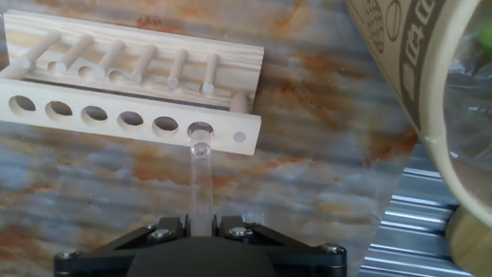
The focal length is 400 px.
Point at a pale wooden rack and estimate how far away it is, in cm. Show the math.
Pixel: (135, 89)
Edge pixels: (108, 135), (124, 27)
Apparent size = sqrt((124 - 108)**2 + (135 - 27)**2) = 109 px
Real size ~ 10.1 cm
Distance from the camera = focal length * real size / apparent size = 400 * 10.1 / 109 = 37.1 cm
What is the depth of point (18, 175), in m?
0.478
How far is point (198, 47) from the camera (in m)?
0.369
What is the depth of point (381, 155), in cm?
43.2
